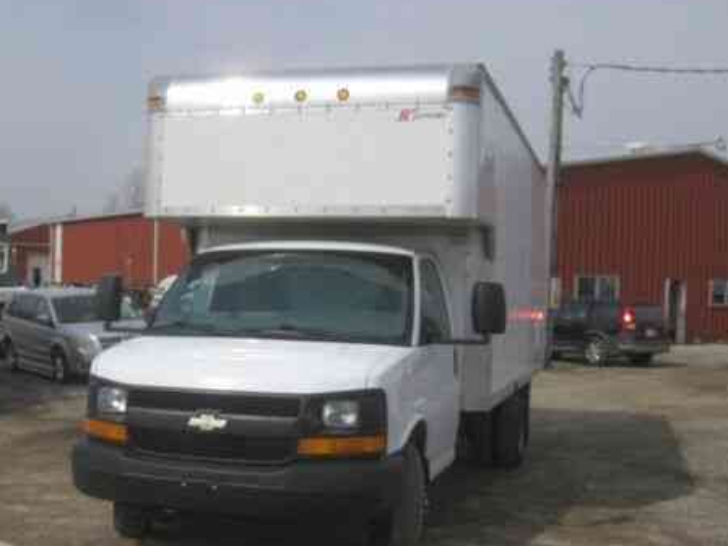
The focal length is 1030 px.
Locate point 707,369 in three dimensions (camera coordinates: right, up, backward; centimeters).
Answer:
(821, -232, -2497)

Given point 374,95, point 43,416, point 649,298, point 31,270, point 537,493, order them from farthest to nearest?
point 31,270, point 649,298, point 43,416, point 537,493, point 374,95

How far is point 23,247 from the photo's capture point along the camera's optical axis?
5765 cm

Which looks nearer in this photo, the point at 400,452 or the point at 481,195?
the point at 400,452

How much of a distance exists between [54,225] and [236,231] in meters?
44.6

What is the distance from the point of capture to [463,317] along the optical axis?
7.80 meters

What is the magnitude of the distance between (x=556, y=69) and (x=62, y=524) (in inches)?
864

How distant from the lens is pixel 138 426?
19.4ft

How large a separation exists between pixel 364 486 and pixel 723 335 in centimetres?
3322

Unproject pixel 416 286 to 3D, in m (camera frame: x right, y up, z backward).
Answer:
(0.35, -0.09, -6.94)

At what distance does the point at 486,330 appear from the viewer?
7004 millimetres

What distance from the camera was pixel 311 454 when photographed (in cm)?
571

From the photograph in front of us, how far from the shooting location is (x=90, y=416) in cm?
620

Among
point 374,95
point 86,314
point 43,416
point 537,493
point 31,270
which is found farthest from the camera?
point 31,270

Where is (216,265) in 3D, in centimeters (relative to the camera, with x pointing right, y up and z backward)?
(-104, 5, -726)

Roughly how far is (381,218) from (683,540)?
3.15 m

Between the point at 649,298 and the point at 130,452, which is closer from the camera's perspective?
the point at 130,452

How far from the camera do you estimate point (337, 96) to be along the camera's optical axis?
734 centimetres

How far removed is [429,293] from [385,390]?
1526 mm

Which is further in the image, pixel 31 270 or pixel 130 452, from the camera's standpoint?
pixel 31 270

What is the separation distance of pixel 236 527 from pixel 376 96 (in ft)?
10.4

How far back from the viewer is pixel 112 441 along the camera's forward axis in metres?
6.02

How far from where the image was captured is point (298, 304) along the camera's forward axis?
680 cm
